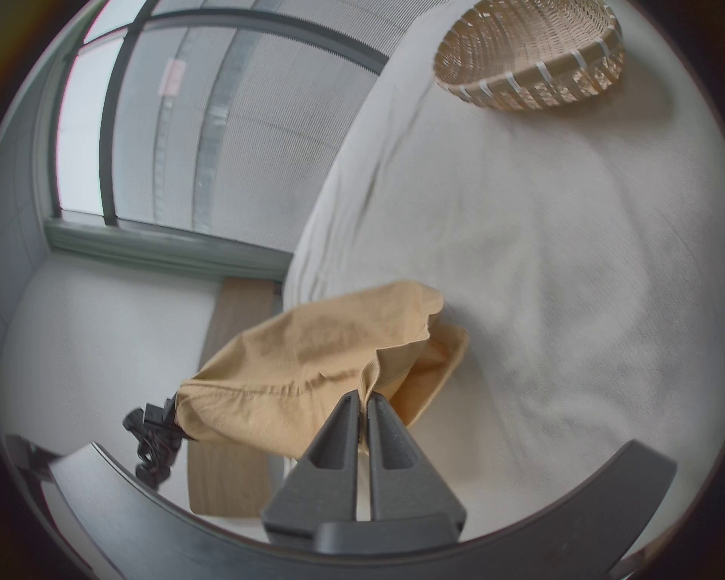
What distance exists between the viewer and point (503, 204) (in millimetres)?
170

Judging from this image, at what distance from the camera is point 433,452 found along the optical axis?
0.190 metres

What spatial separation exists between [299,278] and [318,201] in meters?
0.470

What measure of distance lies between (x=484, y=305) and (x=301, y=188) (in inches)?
52.55

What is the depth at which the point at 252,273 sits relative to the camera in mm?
1366

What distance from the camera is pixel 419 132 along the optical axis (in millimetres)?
317

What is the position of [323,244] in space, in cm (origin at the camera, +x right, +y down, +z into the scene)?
(-13.9, -17.0, 69.8)

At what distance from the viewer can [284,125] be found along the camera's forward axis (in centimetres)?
88.4

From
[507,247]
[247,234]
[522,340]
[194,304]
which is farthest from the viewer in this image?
[247,234]

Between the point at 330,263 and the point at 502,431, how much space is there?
57.6cm

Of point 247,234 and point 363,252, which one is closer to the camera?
point 363,252

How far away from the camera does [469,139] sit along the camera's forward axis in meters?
0.213

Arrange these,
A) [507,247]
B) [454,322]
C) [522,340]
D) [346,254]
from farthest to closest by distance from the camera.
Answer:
[346,254] > [454,322] > [507,247] > [522,340]

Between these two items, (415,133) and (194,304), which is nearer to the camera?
(415,133)

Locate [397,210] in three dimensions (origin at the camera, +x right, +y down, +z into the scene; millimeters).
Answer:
(67, -148, 345)

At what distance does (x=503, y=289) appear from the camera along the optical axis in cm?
16.5

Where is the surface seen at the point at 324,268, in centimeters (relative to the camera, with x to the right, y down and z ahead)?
(-12.6, -7.5, 65.2)

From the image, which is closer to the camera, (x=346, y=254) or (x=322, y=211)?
(x=346, y=254)

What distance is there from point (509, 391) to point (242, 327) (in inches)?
52.37

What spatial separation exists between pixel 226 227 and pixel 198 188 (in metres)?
0.342

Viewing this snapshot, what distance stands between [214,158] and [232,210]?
38.0cm

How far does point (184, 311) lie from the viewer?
3.304ft

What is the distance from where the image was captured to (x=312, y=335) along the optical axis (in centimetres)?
22.9
